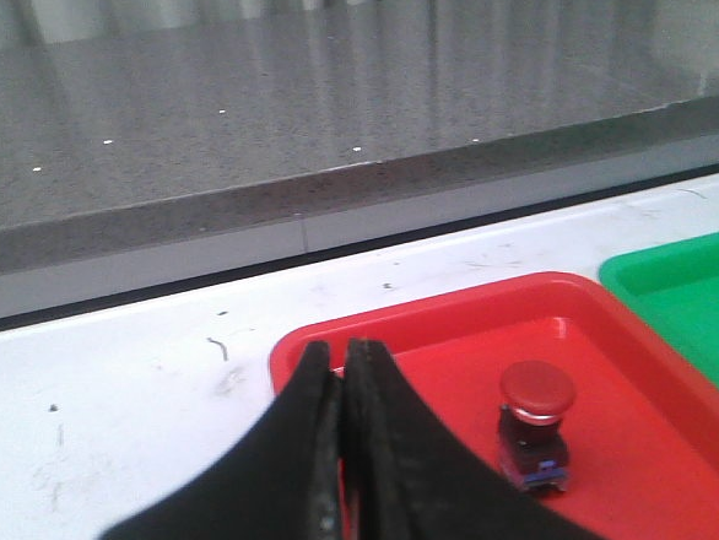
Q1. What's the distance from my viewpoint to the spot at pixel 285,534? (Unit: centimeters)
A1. 6.0 centimeters

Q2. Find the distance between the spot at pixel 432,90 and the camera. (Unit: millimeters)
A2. 668 millimeters

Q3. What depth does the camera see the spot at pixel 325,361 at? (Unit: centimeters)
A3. 11.4 centimeters

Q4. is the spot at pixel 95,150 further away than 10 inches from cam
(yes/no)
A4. yes

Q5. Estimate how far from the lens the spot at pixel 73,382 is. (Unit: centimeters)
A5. 46.0 centimeters

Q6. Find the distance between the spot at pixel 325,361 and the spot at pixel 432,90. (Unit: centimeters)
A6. 60.2 centimeters

